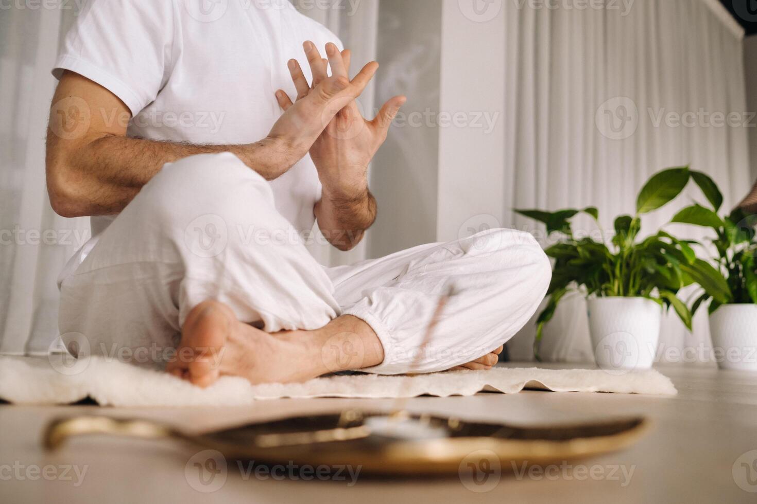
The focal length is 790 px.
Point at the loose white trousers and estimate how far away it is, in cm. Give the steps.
Location: (282, 278)
Edges: (82, 255), (539, 301)
Span in pixels = √((539 − 82)² + (301 − 255)²) = 459 px
Physical span ≈ 65.0 cm
Distance from the camera = focal length × physical span ÷ span in pixels = 790 × 65.0 ÷ 459 = 111.9 cm
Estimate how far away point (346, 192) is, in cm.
155.1
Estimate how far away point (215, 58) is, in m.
1.487
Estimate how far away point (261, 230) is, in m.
1.052
